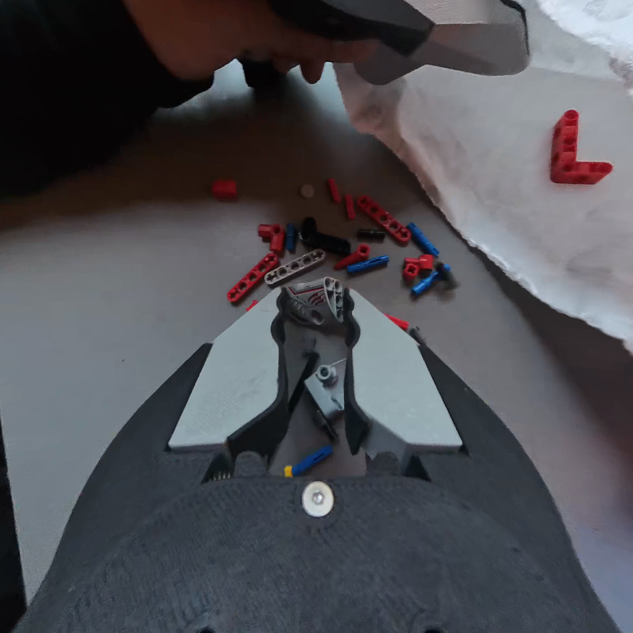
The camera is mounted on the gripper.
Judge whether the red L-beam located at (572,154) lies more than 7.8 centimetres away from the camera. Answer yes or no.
yes

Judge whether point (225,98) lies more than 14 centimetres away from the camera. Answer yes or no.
yes

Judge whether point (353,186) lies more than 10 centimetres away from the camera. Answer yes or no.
yes

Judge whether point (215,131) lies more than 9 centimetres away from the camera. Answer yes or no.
yes

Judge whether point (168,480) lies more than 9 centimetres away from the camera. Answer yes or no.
no

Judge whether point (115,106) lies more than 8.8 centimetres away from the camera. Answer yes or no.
yes

